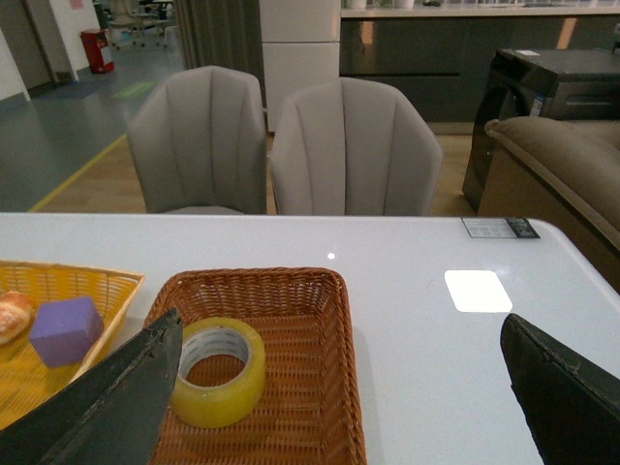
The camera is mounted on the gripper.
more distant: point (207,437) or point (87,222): point (87,222)
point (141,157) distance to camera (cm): 123.4
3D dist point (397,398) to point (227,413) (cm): 19.7
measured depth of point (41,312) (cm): 48.5
